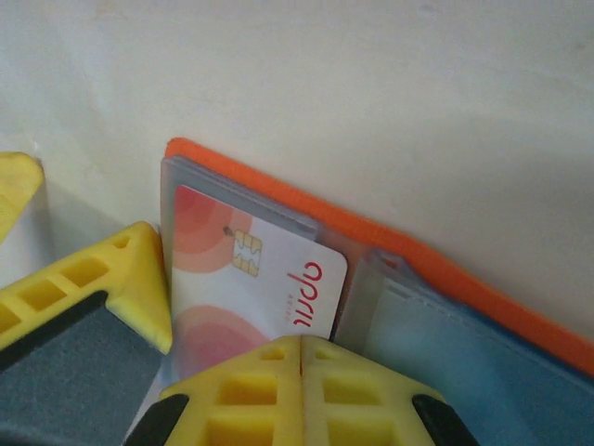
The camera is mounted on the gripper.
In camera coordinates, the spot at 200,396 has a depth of 6 cm.
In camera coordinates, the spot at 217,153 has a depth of 10 cm.
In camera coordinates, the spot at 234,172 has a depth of 10 cm.
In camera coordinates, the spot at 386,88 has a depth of 7 cm.
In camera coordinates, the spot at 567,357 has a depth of 6 cm.
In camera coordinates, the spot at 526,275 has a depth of 7 cm.
